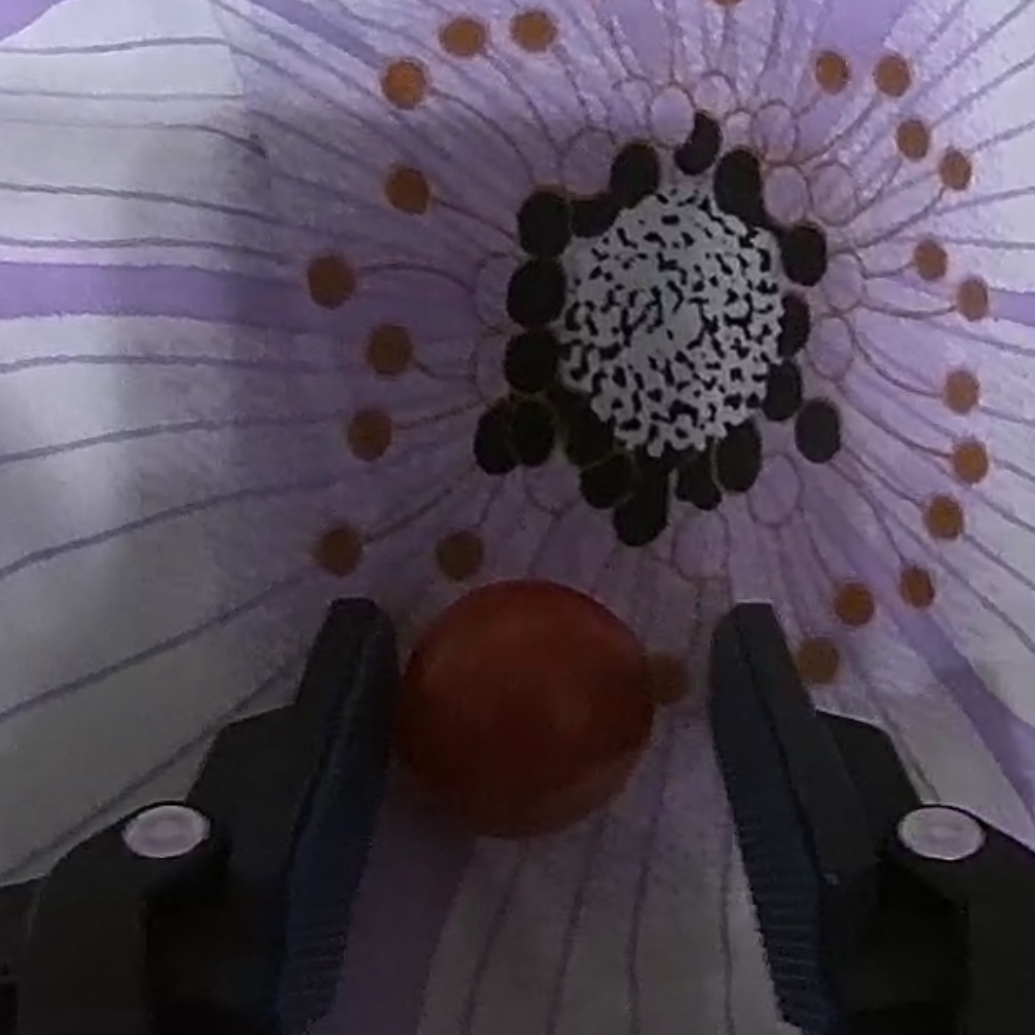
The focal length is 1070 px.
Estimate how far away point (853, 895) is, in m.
0.072
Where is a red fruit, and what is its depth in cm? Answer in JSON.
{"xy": [523, 723], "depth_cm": 10.4}
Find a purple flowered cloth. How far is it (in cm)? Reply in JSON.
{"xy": [223, 63], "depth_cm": 12.4}
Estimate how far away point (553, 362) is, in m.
0.127
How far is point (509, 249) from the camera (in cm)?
12.6
